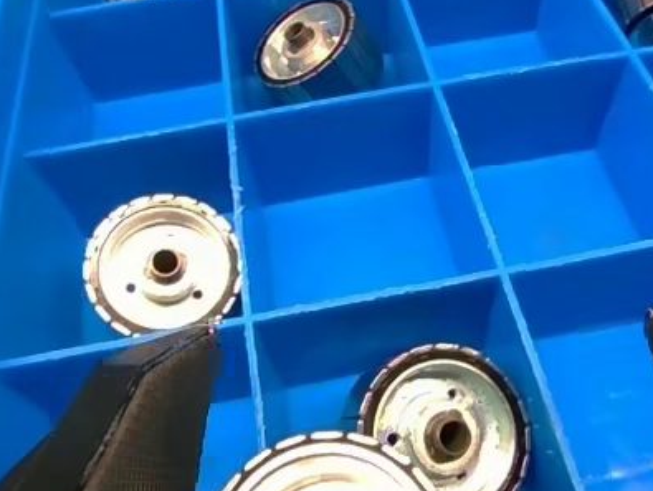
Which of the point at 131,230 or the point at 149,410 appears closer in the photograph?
the point at 149,410

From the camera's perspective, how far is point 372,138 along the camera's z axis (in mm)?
188

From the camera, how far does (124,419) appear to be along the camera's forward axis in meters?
0.072

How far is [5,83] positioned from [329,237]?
96 millimetres

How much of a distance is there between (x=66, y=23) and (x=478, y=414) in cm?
17.1

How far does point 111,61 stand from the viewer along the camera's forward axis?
0.223 m

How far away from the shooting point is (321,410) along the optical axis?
0.539 feet

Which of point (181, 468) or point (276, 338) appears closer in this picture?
point (181, 468)

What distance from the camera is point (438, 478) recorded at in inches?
5.31

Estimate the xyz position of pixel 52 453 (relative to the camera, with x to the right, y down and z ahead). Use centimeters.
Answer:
(-2.8, 2.1, 6.8)

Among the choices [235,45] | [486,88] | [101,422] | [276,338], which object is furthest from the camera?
[235,45]

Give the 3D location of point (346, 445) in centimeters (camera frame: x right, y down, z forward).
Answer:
(0.4, 3.5, 11.5)

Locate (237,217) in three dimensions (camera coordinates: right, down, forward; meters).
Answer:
(-0.021, -0.007, 0.161)

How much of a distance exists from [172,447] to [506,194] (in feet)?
0.463

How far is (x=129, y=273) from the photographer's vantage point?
0.542 feet

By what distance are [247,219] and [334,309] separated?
0.037 m

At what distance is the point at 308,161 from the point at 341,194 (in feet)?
0.057

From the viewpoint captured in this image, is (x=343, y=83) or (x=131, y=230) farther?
(x=343, y=83)

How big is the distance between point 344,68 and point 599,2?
0.078 meters

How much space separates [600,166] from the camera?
0.198 meters

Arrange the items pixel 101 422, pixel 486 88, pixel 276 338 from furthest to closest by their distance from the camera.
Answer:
pixel 486 88 > pixel 276 338 > pixel 101 422

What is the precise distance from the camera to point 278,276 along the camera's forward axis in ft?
0.623

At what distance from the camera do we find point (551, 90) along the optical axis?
7.18 inches
